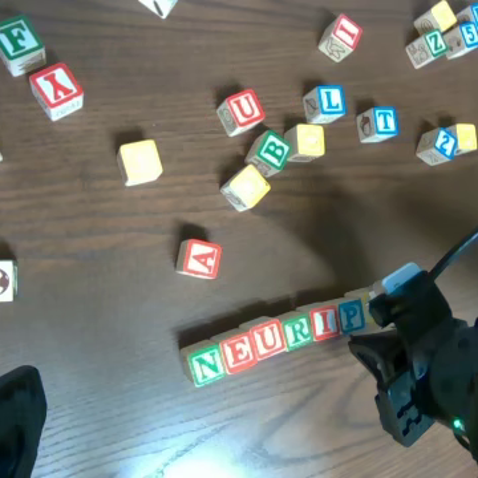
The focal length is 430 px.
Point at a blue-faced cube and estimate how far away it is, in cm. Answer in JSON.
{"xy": [324, 105], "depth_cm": 43.6}
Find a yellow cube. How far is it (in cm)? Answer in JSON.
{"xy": [138, 161], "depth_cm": 36.2}
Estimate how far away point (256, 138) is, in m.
0.421
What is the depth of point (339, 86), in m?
0.445
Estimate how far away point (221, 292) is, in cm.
41.3
